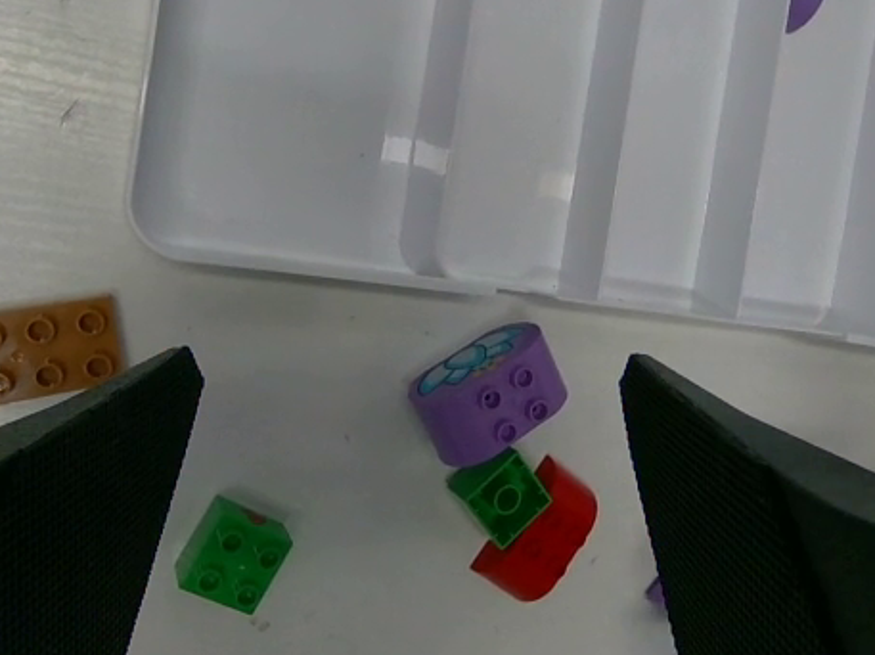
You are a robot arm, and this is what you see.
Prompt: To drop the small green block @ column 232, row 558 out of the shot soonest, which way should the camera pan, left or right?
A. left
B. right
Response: B

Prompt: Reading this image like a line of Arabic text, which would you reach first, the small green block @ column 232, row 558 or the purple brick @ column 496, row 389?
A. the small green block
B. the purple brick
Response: B

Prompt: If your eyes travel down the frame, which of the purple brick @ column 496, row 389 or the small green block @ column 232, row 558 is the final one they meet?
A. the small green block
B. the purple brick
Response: A

